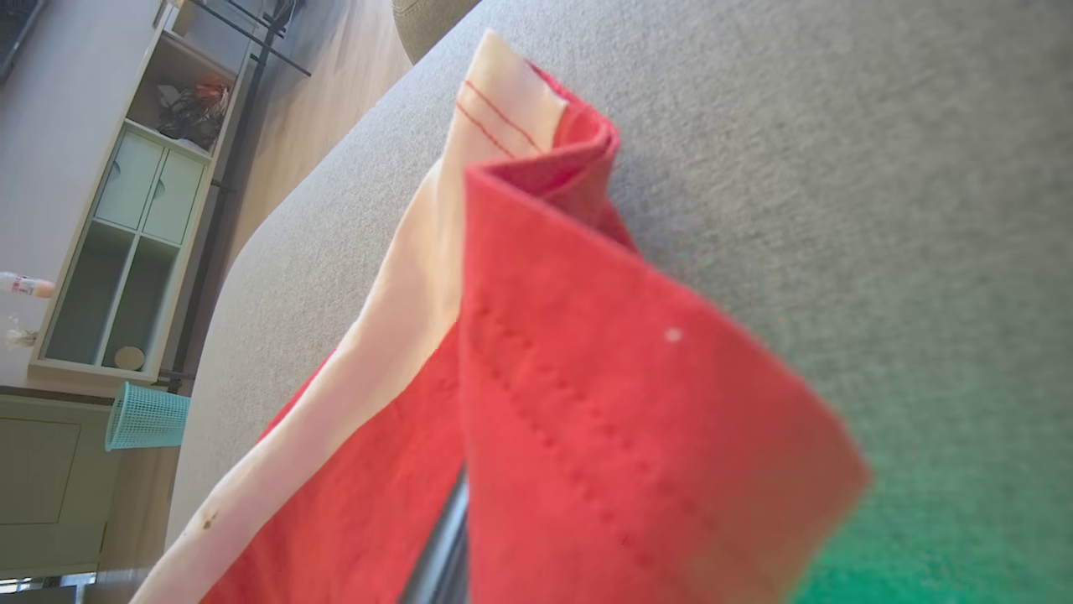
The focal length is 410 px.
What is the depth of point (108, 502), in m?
2.13
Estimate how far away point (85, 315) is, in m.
1.50
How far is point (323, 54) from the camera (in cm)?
167.8
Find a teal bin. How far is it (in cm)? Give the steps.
Pixel: (147, 414)
Opposite edges: (141, 448), (153, 388)
Size in the image = √((153 − 141)² + (448 − 388)²) = 61 px
True size ≈ 21.5 cm
Depth = focal length × true size / size in the image = 410 × 21.5 / 61 = 144.5 cm
